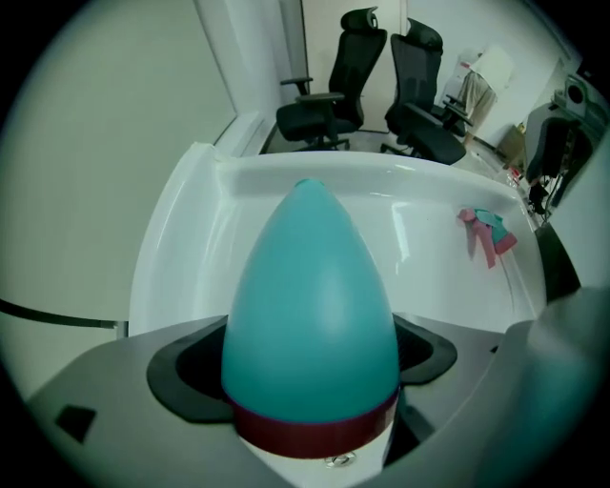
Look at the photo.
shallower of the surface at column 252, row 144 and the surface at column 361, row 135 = surface at column 252, row 144
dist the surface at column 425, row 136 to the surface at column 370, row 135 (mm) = 1093
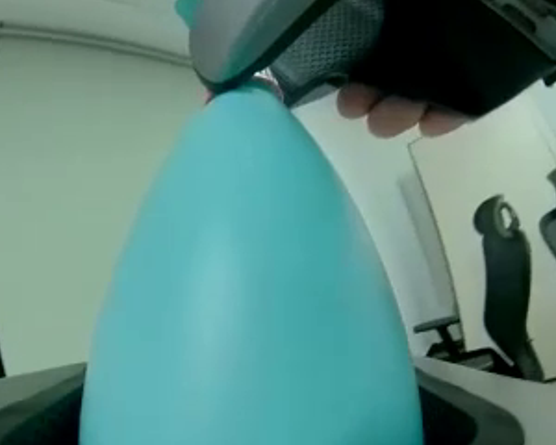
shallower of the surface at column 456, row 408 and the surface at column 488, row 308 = surface at column 456, row 408
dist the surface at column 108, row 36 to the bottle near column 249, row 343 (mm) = 1832
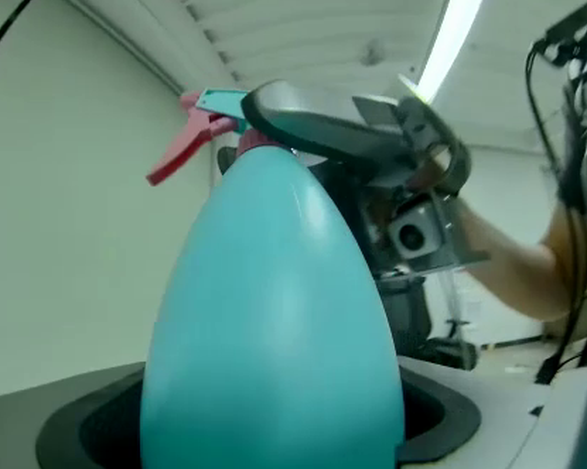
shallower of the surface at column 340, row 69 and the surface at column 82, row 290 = surface at column 82, row 290
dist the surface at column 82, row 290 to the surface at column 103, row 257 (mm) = 199
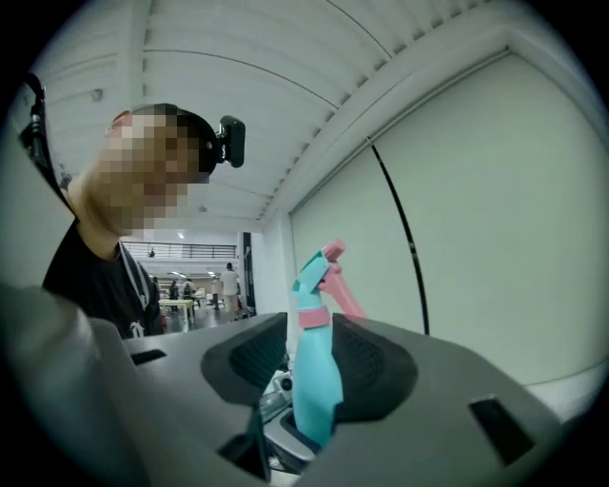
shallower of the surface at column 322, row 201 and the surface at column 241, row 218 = surface at column 322, row 201
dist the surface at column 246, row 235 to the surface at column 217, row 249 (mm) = 1554
